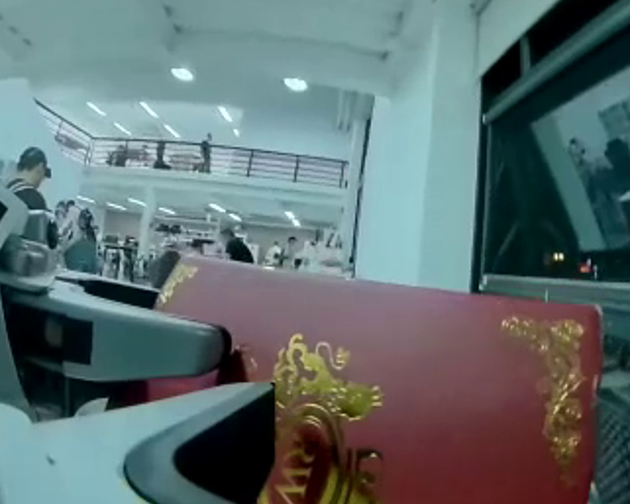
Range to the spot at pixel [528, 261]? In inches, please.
32.1 in.

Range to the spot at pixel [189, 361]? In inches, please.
5.2 in.

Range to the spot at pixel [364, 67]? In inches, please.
87.0 in.

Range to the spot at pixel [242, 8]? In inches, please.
74.8 in.

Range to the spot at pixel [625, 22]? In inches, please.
13.5 in.

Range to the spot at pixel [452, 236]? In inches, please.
43.9 in.

